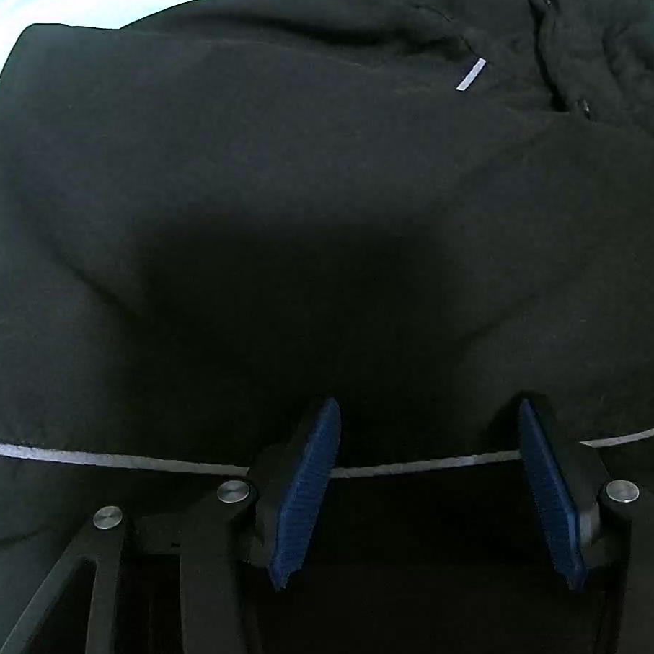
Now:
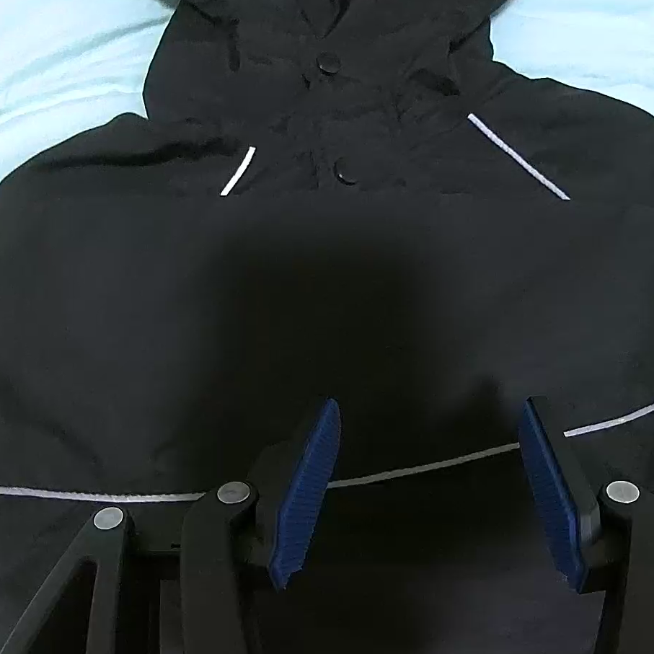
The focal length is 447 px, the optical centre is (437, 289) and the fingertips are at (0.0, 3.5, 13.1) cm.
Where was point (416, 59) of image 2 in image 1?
[629, 24]
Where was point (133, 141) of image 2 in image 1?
[351, 12]
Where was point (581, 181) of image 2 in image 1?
out of view
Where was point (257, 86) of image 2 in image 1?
[486, 1]
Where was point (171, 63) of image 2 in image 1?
out of view
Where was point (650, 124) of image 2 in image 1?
out of view
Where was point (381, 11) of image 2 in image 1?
out of view
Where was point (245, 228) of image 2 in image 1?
[526, 135]
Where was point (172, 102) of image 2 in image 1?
out of view
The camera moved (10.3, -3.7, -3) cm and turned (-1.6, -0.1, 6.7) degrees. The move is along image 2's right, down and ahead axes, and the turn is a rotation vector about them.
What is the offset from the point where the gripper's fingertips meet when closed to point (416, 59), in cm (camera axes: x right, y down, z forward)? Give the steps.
In image 1: (629, 24)
Lens distortion: too large to triangulate
Estimated depth ~ 23.8 cm
Right of the camera ~ -1.2 cm
Down from the camera ~ -13.5 cm
Offset = (right, down, depth) - fingertips = (-1.2, -13.5, 23.8) - (0.0, 3.5, 13.1) = (-1.2, -17.0, 10.7) cm
Is that point where the fingertips would close? no
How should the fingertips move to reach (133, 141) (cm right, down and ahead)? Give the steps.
In image 1: (351, 12)
Lens distortion: too large to triangulate
Estimated depth ~ 18.4 cm
Right of the camera ~ -15.8 cm
Down from the camera ~ -7.7 cm
Offset = (right, down, depth) - fingertips = (-15.8, -7.7, 18.4) - (0.0, 3.5, 13.1) = (-15.8, -11.2, 5.3) cm
Is that point where the fingertips would close? no
